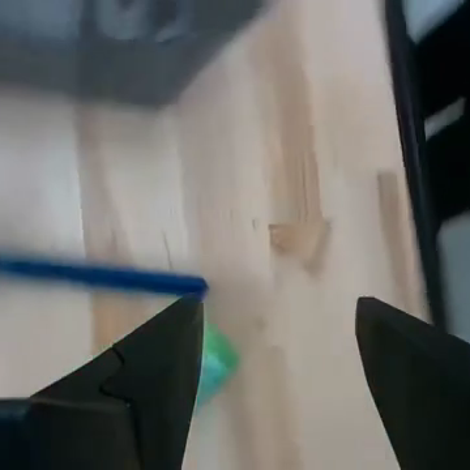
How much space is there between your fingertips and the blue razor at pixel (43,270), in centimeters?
11.4

